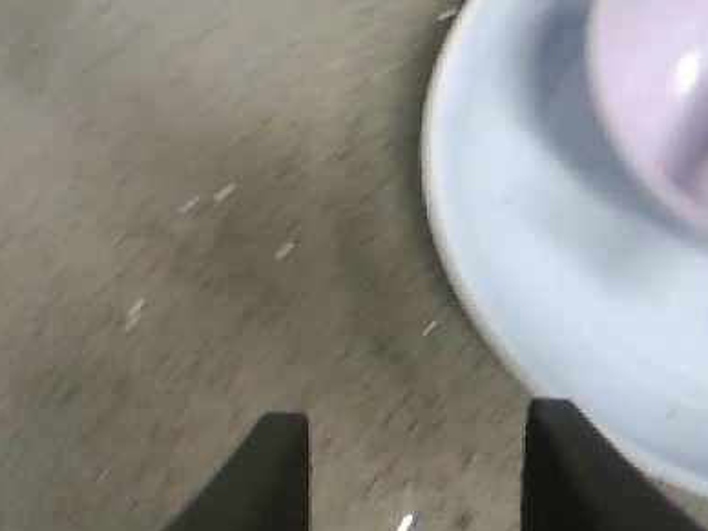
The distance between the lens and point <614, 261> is 29 cm.
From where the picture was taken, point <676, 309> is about 28 cm away.
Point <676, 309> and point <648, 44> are 9 cm apart.
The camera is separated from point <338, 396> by 30 cm.
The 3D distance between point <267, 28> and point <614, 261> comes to 16 cm.
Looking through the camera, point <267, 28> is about 35 cm away.
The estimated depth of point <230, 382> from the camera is 31 cm.
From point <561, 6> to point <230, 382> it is 17 cm.
